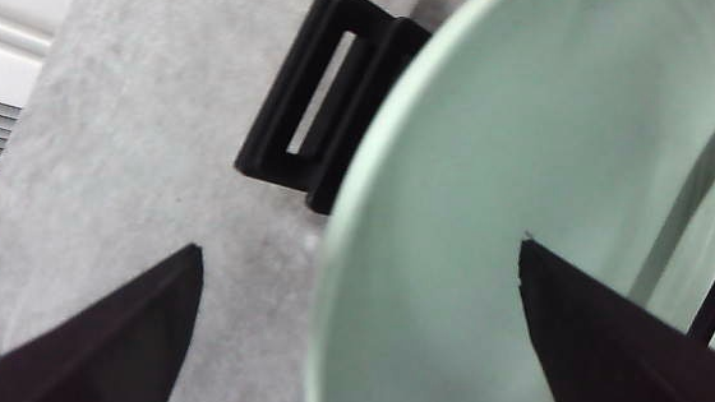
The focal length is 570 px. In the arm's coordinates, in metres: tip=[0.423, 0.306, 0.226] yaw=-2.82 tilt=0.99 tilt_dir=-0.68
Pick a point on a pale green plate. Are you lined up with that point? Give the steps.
Pale green plate: at (559, 111)
Going straight down, the gripper lands at: (363, 261)
Error right in the image ~ 0.028 m
Error up in the image ~ 0.046 m
Image right, in the arm's axes = (cos(yaw), sin(yaw)) = (cos(-2.82), sin(-2.82)) = (-0.949, -0.316)
Image up, in the arm's axes = (-sin(yaw), cos(yaw)) = (0.316, -0.949)
Move = error right * image right + error up * image up = 0.028 * (-0.949, -0.316) + 0.046 * (0.316, -0.949) = (-0.012, -0.053) m
Goal = tip + move = (0.423, 0.306) + (-0.012, -0.053) = (0.411, 0.253) m
Distance to move = sqrt((-0.012)**2 + (-0.053)**2) = 0.054 m
Lined up (within 0.02 m)? 0.054 >= 0.02, so no
